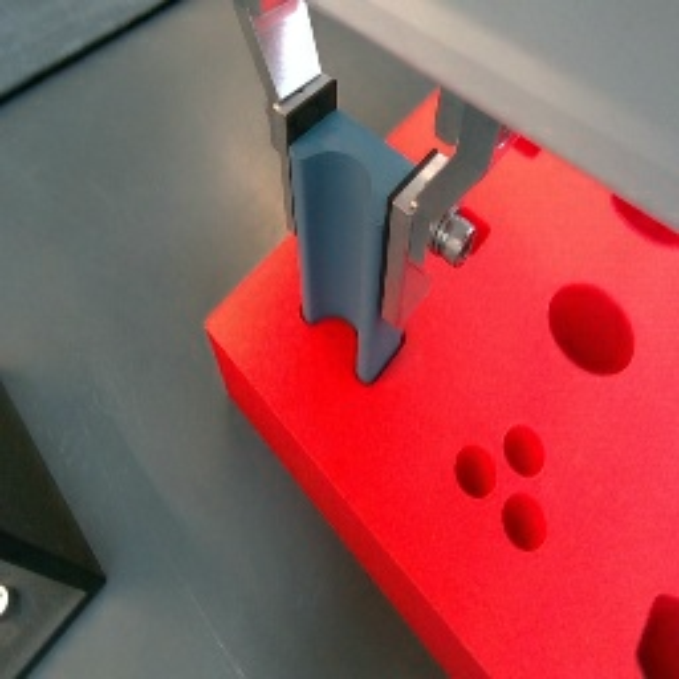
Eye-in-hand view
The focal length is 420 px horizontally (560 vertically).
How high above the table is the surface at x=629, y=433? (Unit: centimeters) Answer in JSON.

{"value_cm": 5.0}

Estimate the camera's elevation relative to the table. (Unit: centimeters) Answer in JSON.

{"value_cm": 19.3}

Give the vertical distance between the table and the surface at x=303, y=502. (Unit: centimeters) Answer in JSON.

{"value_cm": 0.0}

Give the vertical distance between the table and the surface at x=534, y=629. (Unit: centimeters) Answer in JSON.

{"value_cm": 5.0}

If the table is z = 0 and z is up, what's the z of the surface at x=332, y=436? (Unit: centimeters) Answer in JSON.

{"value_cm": 4.7}

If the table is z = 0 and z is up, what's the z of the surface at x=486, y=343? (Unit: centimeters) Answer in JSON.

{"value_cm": 4.9}

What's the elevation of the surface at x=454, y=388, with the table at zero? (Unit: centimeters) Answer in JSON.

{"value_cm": 4.9}

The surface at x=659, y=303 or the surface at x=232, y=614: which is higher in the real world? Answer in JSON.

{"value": "surface at x=659, y=303"}

